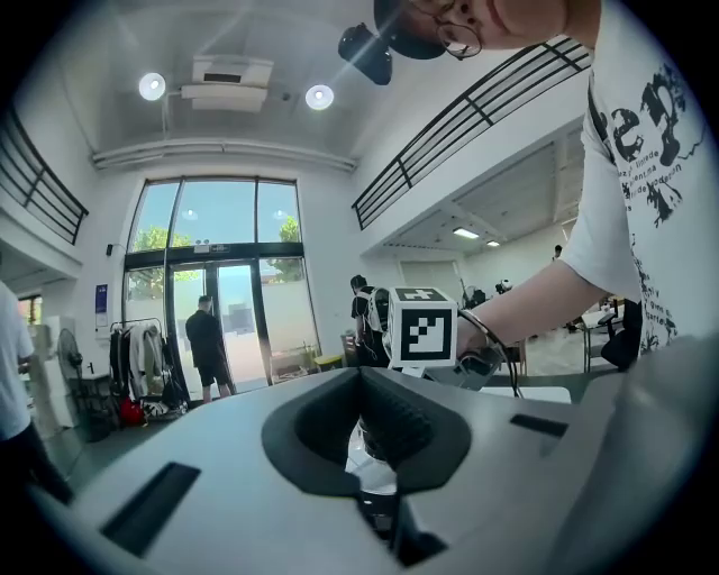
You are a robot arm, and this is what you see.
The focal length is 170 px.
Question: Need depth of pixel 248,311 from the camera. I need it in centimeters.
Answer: I'd estimate 314.8 cm.

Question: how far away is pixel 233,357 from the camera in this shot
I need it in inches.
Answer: Around 109.5 in.

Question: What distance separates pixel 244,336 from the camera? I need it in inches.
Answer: Its depth is about 118.1 in.

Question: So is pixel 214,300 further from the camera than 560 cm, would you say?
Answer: No.

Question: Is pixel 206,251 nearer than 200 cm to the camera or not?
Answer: No.

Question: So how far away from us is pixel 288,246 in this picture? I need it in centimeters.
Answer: Estimated at 374.2 cm.

